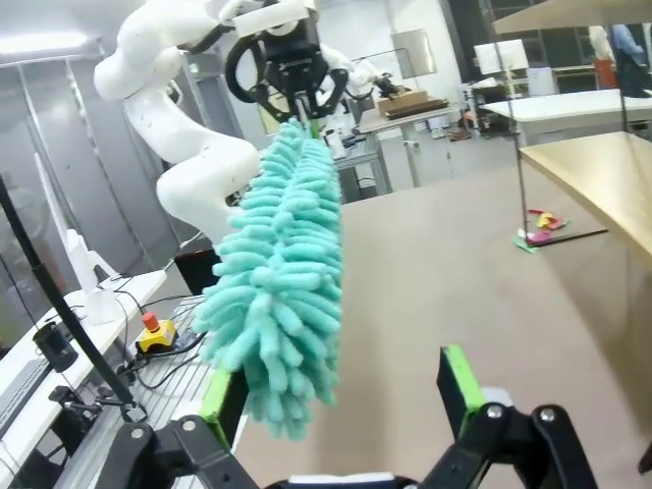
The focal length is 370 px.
In the actual world, the spot at (200, 395) is how far from the spot at (85, 183)?
Answer: I'd say 138.9 inches.
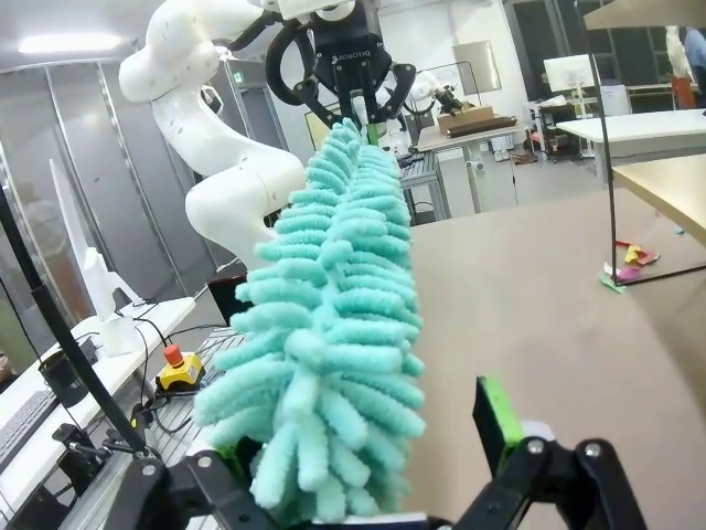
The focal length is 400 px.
In the actual world, the spot at (44, 122) is how far from the spot at (339, 92)?
Answer: I'd say 136.5 inches.
